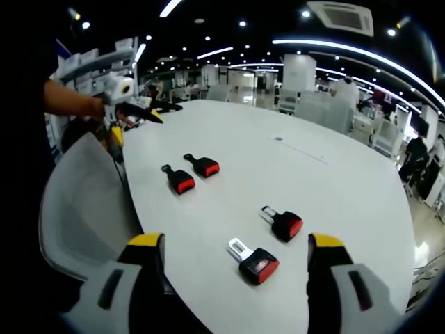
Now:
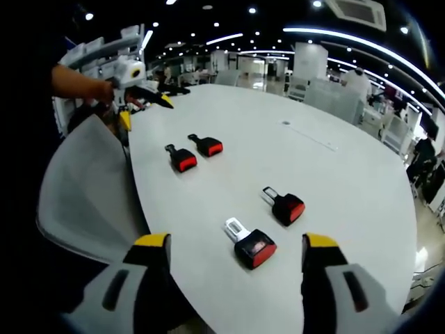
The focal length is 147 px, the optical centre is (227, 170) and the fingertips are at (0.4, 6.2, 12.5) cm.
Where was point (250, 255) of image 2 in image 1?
[255, 272]
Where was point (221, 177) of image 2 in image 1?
[220, 197]
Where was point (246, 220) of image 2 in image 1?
[248, 240]
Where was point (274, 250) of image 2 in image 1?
[277, 266]
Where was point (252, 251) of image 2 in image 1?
[257, 269]
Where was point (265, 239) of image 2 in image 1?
[268, 257]
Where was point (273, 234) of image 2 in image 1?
[274, 251]
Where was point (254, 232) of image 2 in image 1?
[256, 251]
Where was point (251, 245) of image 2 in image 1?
[255, 263]
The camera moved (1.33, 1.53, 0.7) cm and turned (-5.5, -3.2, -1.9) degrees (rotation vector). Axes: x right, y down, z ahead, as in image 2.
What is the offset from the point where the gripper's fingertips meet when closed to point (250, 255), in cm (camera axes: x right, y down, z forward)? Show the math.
In image 1: (255, 272)
Lens distortion: too large to triangulate
Depth by eye ≈ 16.7 cm
Right of the camera ≈ 3.0 cm
Down from the camera ≈ 11.1 cm
Offset = (right, down, depth) - fingertips = (3.0, 11.1, 16.7) - (0.4, 6.2, 12.5) = (2.6, 4.9, 4.2) cm
Would closing now pinch that exact spot? no
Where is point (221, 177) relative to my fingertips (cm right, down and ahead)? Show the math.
In image 1: (220, 197)
Lens distortion: small
Corrected for the turn = (220, 197) rotated by (5.5, 3.2, 1.9) degrees = (228, 182)
Parallax in x = 228 - 221 = 7 px, too small to triangulate
Depth by eye ≈ 32.5 cm
Right of the camera = (x - centre x) · depth / focal length = (221 - 227) · 32.5 / 147 = -1.3 cm
Down from the camera = (y - centre y) · depth / focal length = (177 - 170) · 32.5 / 147 = 1.5 cm
Offset = (right, down, depth) - fingertips = (-1.3, 1.5, 32.5) - (0.4, 6.2, 12.5) = (-1.7, -4.7, 20.0) cm
Would closing now pinch that exact spot? no
